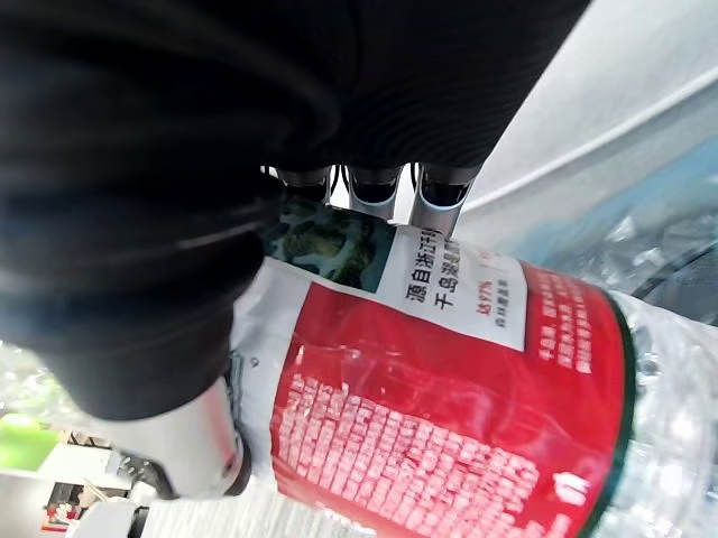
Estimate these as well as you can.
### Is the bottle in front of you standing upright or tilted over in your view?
It looks tilted over on its side in my view.

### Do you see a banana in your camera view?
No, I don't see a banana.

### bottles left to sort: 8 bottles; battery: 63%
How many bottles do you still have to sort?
8 bottles

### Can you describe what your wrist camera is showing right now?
A black and silver gripper is close around a clear plastic bottle with a red and white label covered in Chinese text, with a bright, blurry background behind it.

### How far away from the viewer does the point at column 562, row 365 sit?
about 8.8 centimeters

